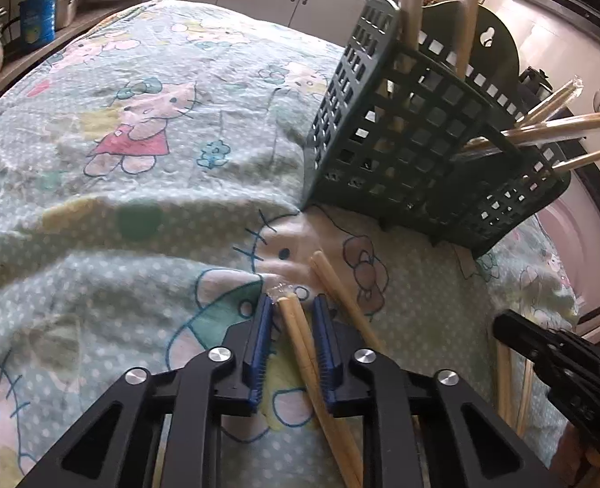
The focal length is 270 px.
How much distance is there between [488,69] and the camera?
0.133 metres

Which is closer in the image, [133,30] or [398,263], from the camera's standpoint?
[398,263]

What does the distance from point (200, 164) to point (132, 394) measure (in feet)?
0.405

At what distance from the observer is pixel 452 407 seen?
2.20 inches

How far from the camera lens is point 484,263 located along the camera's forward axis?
0.203 metres

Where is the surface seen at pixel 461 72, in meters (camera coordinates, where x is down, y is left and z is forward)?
(-0.100, -0.097, 0.117)

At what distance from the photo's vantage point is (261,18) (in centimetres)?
105.7

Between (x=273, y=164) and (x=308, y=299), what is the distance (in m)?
0.087

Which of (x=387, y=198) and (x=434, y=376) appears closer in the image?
(x=434, y=376)

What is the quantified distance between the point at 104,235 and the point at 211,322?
0.063 m

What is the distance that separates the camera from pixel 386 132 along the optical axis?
12.0cm

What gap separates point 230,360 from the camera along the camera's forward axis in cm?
7.7

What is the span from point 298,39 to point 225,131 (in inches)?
12.73

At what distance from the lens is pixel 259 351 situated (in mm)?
85

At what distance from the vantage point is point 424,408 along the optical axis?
0.066 metres

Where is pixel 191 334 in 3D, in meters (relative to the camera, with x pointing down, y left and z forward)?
(0.036, 0.043, 0.099)

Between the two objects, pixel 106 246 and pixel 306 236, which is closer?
pixel 106 246

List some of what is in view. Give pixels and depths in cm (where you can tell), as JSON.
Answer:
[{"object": "shelf", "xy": [7, 73]}, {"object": "dark green lattice utensil holder", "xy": [401, 147], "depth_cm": 12.7}]
